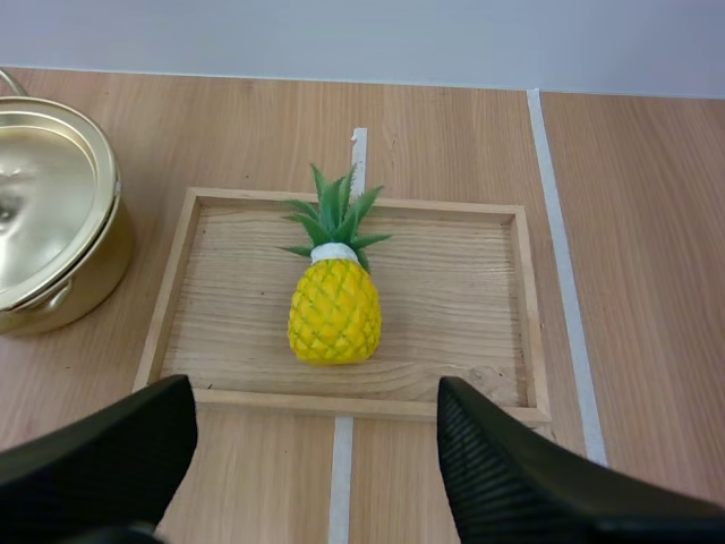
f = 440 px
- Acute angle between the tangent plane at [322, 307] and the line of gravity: 75°
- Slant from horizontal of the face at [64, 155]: 10°
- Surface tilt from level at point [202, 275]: 0°
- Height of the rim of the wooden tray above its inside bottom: 16 millimetres
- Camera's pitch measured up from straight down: 26°
